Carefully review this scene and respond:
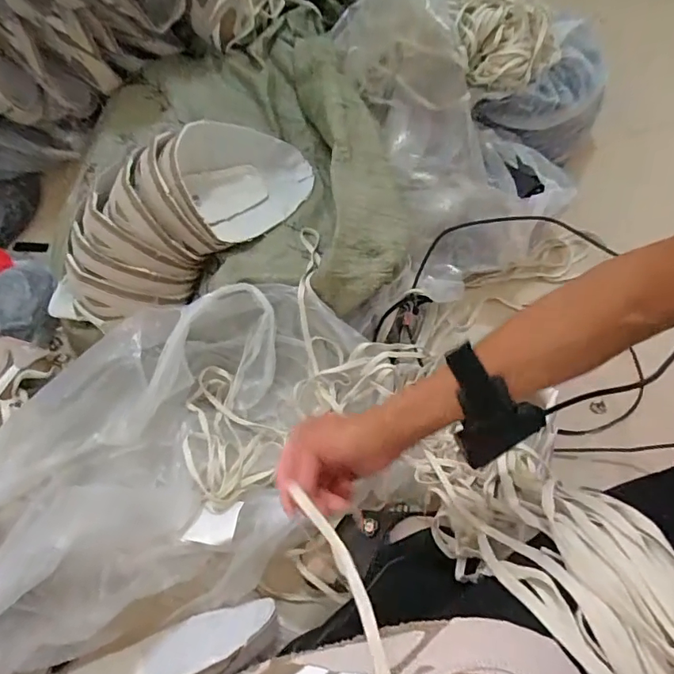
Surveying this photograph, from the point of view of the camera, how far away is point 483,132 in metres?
0.719

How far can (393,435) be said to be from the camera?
366mm

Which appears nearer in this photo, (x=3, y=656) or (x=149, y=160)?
(x=3, y=656)

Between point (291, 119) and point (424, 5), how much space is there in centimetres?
25.3

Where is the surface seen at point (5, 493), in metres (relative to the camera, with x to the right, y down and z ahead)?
(-0.331, 0.156, 0.475)

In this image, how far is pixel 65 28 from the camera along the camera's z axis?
71.8 cm

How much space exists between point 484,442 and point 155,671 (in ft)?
1.555

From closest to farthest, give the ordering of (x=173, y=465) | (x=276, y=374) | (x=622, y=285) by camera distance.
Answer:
(x=622, y=285), (x=173, y=465), (x=276, y=374)

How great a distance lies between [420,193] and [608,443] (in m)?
0.424

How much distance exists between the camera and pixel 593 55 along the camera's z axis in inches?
29.44

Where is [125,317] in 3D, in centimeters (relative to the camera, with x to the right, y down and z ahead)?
(-26.3, -2.5, 59.2)

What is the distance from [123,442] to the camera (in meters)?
0.542

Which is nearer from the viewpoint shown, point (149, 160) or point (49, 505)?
point (49, 505)

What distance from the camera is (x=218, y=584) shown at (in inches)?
22.74

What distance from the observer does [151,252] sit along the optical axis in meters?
0.587

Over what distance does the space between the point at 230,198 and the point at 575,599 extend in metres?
0.649

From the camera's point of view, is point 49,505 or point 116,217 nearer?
point 49,505

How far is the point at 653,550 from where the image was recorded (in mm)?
268

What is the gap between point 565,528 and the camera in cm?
31.2

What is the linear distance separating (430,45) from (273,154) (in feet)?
0.892

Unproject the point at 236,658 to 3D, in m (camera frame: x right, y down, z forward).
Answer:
(-0.101, 0.324, 0.481)

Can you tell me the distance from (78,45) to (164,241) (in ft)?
1.327

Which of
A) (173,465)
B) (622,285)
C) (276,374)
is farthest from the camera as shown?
(276,374)
